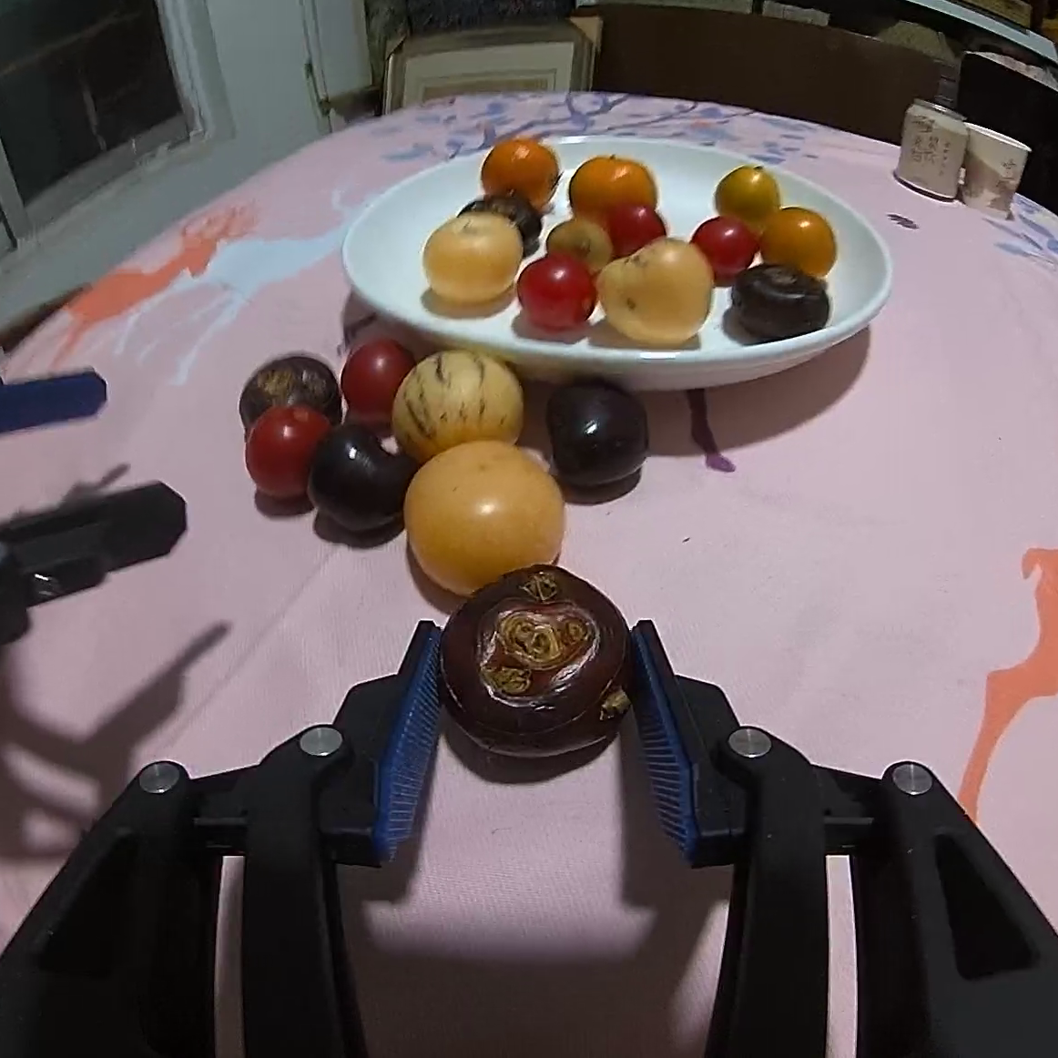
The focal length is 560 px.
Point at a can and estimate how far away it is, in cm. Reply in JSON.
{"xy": [931, 151], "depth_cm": 34.4}
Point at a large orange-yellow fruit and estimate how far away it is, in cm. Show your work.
Location: (481, 509)
Edges: (407, 540), (556, 484)
Size in the image = √((556 − 407)² + (540 − 484)²) = 159 px
Actual size ≈ 4.1 cm
Distance = focal length × actual size ÷ size in the image = 560 × 4.1 ÷ 159 = 14.4 cm
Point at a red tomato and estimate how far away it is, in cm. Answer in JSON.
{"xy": [284, 439], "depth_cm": 16.0}
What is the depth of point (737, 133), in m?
0.457
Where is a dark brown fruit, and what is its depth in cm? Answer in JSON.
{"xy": [536, 661], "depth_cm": 11.0}
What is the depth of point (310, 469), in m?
0.156
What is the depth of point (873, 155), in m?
0.436
